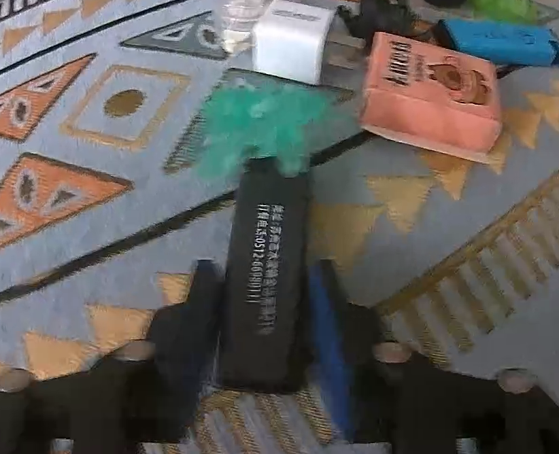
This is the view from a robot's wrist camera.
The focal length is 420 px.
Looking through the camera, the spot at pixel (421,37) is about 187 mm away.
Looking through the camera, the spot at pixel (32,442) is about 62 mm away.
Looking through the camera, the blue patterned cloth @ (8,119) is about 158 mm away.
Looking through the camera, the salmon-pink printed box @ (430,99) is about 143 mm away.
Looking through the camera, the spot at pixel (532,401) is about 66 mm away.
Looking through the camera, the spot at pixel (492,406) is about 69 mm away.
